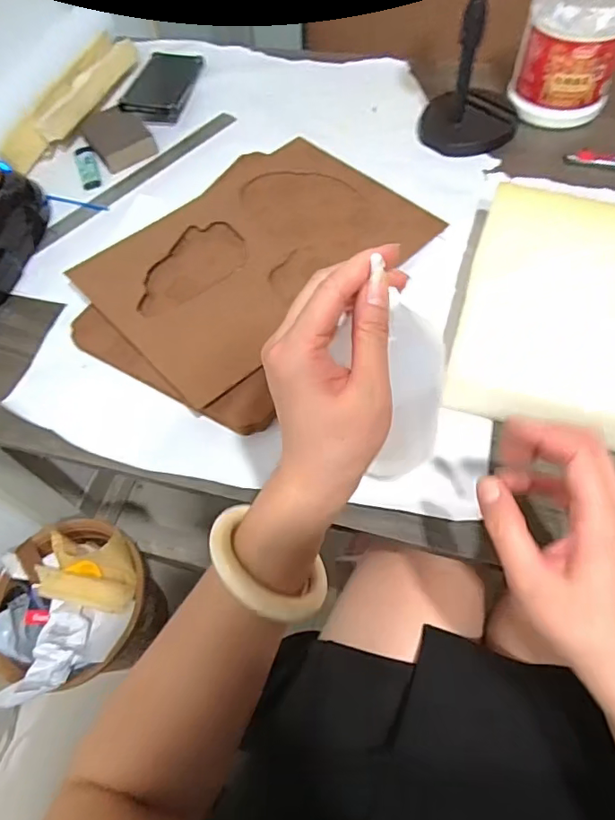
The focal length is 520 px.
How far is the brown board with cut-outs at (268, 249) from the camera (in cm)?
56.2
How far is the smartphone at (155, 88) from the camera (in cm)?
73.6
